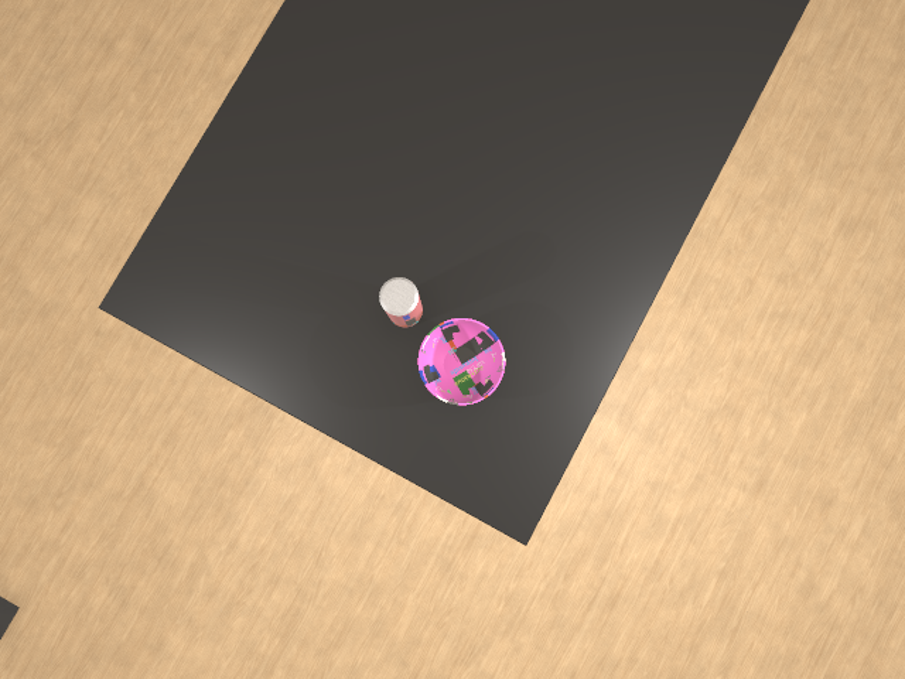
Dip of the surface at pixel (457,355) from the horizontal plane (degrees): 2
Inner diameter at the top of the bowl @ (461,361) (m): 0.12
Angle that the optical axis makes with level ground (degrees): 84
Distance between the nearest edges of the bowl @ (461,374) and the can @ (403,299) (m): 0.03
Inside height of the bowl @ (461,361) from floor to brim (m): 0.06
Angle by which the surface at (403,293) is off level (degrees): 0
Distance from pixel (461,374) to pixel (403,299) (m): 0.18
